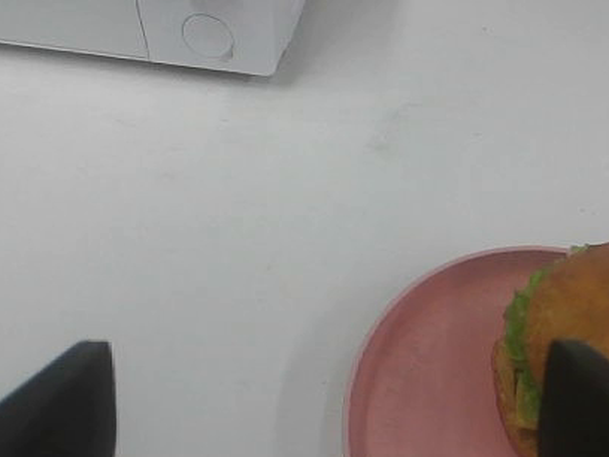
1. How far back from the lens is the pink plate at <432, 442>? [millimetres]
372 mm
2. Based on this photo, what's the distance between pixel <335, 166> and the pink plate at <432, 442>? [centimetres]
19.6 cm
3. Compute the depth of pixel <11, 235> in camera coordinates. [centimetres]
46.2 cm
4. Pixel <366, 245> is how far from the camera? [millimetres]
451 mm
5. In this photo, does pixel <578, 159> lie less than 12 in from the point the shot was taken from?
No
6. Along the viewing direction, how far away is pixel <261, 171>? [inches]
19.4 in
